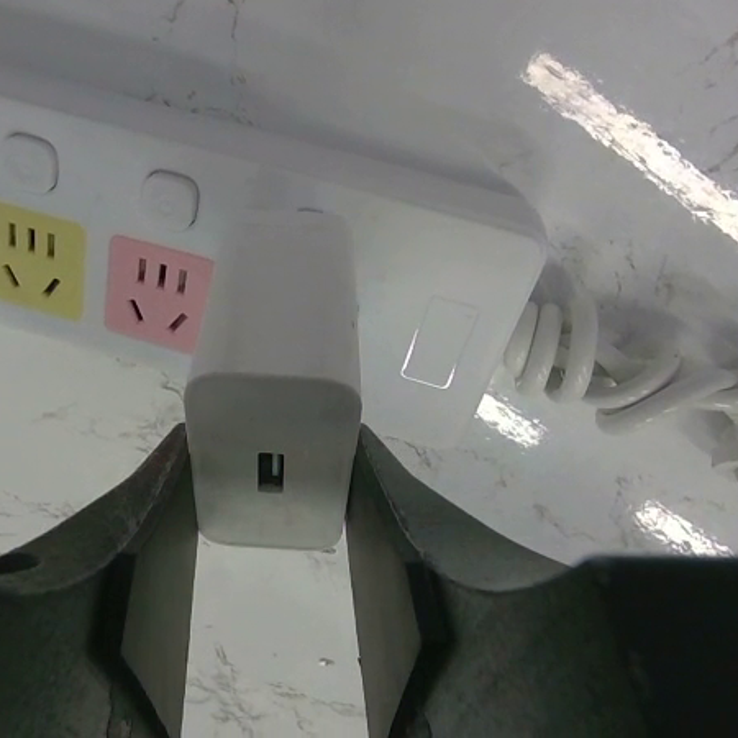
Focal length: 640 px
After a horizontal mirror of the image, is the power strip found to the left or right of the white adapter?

left

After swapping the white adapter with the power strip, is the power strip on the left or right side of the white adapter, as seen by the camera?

left

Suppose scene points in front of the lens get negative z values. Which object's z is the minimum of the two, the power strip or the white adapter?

the power strip

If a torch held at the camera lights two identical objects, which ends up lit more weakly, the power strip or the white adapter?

the power strip

